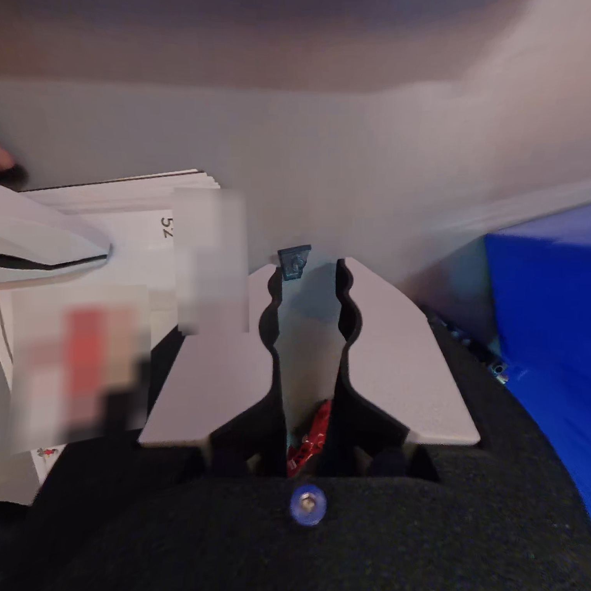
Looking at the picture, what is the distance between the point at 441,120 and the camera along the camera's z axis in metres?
0.127

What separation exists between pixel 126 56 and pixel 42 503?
153mm

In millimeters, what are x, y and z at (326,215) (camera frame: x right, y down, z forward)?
(16, -38, 143)

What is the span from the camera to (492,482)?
0.178 ft

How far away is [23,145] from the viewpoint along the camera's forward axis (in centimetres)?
14.2

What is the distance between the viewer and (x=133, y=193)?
14.6cm

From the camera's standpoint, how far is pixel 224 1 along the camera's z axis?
0.120 meters

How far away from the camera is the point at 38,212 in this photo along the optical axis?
0.120 meters

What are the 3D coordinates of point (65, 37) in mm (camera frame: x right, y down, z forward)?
(-90, -103, 128)

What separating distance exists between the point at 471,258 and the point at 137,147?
16.1 centimetres

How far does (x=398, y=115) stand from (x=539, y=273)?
0.275 ft

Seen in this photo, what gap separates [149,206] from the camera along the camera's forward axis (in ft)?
0.482

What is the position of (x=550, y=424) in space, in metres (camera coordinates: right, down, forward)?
(0.101, 0.050, 0.117)

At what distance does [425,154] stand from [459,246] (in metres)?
0.045

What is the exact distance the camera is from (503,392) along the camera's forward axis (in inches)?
2.71

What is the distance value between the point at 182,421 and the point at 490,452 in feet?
0.205

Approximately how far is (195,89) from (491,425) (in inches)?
6.11

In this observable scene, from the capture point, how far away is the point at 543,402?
11.8cm
